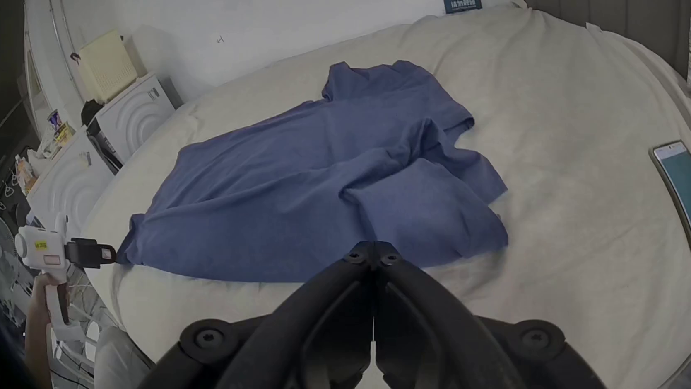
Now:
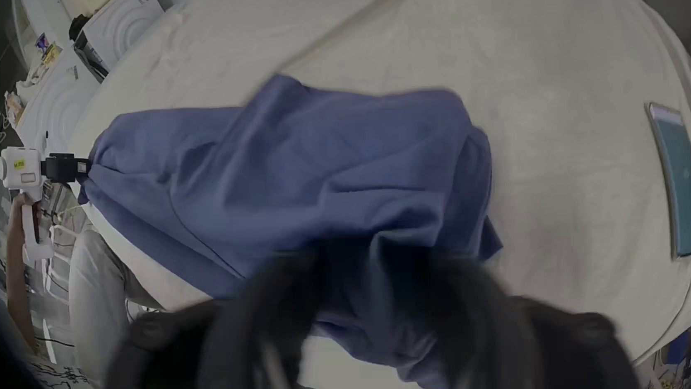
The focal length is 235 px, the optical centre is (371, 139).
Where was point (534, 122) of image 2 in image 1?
[557, 219]
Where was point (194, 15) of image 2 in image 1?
[208, 122]
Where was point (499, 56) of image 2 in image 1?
[516, 160]
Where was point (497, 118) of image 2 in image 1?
[525, 226]
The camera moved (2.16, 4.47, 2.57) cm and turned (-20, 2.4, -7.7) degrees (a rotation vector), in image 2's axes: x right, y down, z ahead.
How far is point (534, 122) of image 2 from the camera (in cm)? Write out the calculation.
In image 1: (557, 219)
Lens distortion: too large to triangulate
Depth: about 15.5 cm
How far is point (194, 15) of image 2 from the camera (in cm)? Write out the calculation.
In image 1: (208, 122)
Lens distortion: too large to triangulate
Depth: about 52.9 cm
